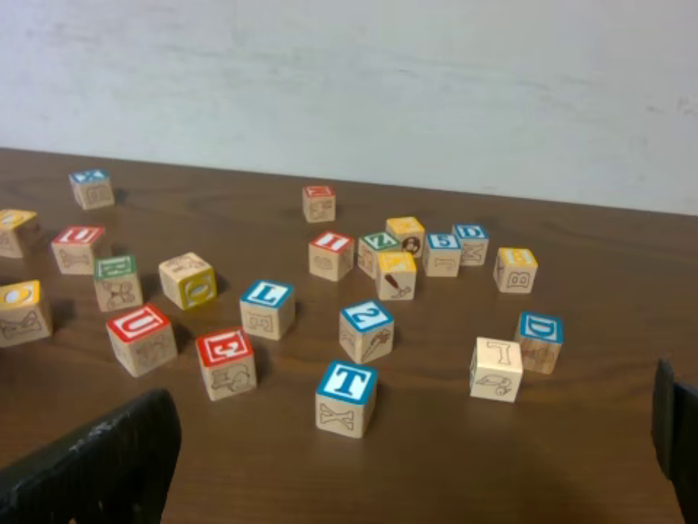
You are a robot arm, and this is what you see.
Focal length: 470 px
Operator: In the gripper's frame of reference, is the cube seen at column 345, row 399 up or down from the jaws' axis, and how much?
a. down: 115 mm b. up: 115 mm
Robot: a
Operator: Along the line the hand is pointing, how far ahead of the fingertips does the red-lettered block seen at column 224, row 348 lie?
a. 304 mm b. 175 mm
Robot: b
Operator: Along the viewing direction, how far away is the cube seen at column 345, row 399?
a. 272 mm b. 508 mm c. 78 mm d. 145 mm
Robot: a
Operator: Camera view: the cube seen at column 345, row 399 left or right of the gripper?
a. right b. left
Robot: b
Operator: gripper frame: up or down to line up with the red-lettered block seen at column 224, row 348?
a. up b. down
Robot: b
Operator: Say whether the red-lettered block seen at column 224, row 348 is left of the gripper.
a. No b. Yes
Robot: b
